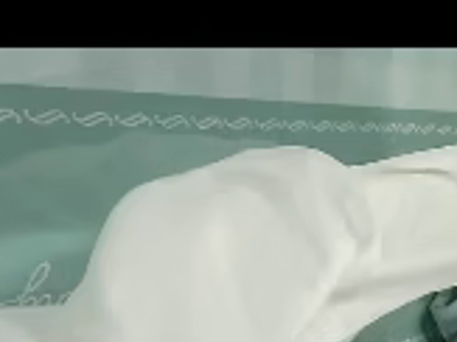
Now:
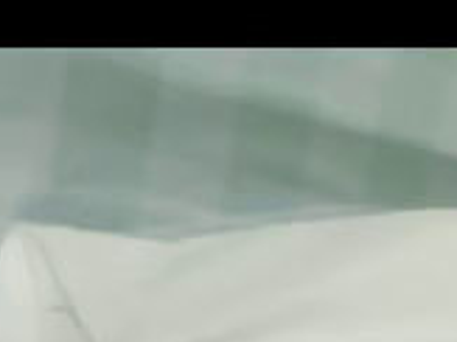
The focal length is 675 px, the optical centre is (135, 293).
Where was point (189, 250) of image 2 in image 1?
out of view
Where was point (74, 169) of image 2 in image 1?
out of view
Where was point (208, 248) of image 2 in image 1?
out of view
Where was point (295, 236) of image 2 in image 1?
out of view
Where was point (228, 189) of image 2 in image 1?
out of view
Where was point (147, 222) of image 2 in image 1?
out of view
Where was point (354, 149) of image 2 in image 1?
out of view
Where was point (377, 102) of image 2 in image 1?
out of view
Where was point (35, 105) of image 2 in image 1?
out of view
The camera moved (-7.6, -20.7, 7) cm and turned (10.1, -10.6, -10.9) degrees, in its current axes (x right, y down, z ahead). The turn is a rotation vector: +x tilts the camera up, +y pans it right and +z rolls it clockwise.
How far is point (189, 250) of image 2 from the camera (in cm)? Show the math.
Same point in image 1: out of view, so can't triangulate
Estimated depth ≈ 28.8 cm
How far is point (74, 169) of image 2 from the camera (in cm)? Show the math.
Same point in image 1: out of view, so can't triangulate
Estimated depth ≈ 26.2 cm
